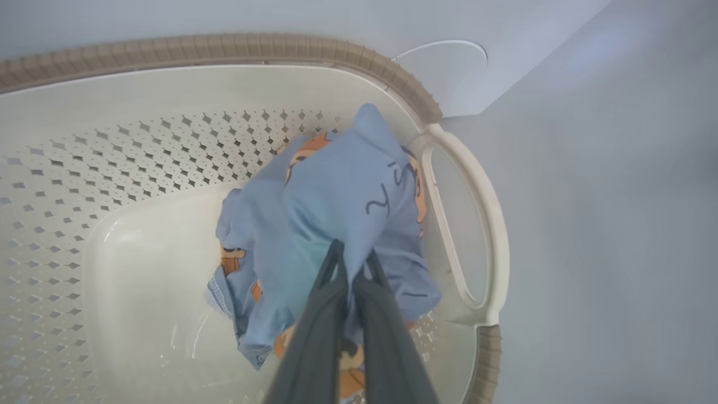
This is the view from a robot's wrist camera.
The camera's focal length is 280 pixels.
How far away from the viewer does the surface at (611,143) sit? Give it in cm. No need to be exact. about 35 cm
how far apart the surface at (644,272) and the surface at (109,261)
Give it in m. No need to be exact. about 0.55 m
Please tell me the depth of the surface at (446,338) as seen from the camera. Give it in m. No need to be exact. about 0.14 m
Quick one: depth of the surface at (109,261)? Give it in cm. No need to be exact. about 22 cm
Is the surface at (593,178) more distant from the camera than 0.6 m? no
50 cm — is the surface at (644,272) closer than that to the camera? yes
